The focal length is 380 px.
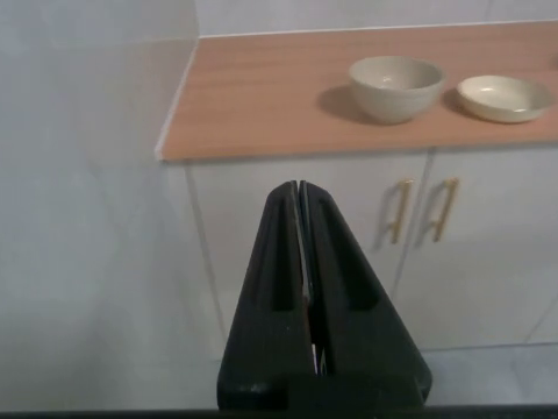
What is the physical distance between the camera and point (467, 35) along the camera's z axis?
3.027 feet

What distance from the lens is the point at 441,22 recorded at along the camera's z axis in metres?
0.949

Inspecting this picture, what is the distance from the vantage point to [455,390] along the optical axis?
3.226 feet

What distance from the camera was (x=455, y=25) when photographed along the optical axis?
3.121ft

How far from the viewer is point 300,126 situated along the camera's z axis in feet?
2.096

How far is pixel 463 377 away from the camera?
1.001m

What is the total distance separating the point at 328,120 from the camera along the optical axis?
654 mm

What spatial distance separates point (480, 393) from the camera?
0.978 metres

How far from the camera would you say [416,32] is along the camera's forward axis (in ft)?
3.057
